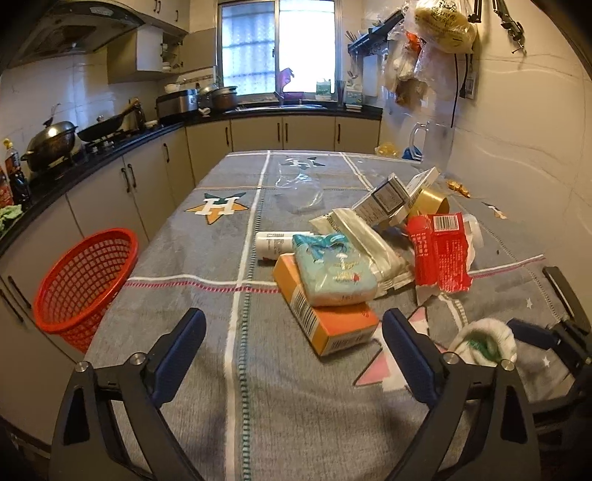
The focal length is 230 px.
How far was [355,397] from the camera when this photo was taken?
0.417 ft

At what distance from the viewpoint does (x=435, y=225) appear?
0.214 meters

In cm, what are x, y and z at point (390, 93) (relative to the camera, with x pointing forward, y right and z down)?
(95.2, 52.7, -83.5)

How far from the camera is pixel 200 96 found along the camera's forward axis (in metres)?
1.513

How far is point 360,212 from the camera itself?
275 mm

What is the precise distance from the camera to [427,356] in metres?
0.067

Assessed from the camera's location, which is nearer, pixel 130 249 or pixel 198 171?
pixel 130 249

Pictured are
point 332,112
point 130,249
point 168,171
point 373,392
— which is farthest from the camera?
point 332,112

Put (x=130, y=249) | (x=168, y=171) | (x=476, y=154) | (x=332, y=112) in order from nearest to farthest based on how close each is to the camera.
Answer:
1. (x=130, y=249)
2. (x=476, y=154)
3. (x=168, y=171)
4. (x=332, y=112)

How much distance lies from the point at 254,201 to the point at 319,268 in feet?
0.744

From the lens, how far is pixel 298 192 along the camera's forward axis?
13.98 inches

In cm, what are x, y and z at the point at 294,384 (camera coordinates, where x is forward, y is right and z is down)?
(13.6, 0.0, 9.5)

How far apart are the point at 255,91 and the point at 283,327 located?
2.268m

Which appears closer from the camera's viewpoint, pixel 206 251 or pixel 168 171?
pixel 206 251

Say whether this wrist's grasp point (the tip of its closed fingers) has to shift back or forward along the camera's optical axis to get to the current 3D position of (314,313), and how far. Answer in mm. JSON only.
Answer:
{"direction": "forward", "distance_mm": 25}

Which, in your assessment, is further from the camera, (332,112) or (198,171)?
(198,171)

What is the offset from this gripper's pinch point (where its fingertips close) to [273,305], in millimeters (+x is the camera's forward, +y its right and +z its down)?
(65, -18, 17)

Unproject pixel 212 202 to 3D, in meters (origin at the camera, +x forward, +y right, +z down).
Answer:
(0.354, -0.135, -0.072)

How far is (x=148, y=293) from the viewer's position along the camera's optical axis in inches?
7.66

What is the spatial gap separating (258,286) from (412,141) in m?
0.595

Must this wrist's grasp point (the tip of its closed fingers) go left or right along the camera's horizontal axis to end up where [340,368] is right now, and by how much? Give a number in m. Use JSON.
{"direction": "right", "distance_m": 0.034}

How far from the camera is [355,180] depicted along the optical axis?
1.459ft

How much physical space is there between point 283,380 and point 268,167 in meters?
0.457

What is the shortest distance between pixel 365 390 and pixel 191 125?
1764 mm

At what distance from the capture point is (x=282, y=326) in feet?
0.584

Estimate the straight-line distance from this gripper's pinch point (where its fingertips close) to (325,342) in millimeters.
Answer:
37

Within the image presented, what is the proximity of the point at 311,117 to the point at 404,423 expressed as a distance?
1.621 m
